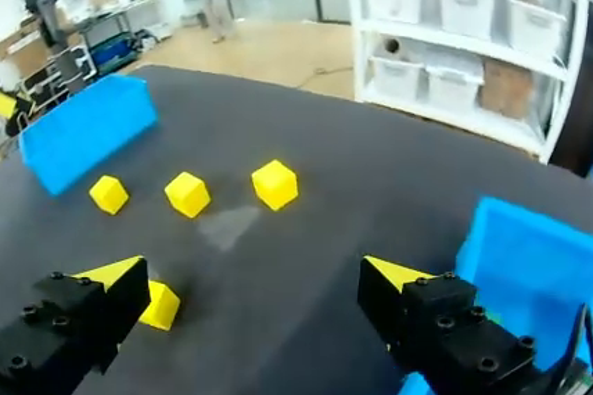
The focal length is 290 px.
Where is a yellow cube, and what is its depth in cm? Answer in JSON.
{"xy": [275, 182], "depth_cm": 26.3}
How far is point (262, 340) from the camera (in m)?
0.182
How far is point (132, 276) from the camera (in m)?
0.087
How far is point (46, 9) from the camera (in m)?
1.483
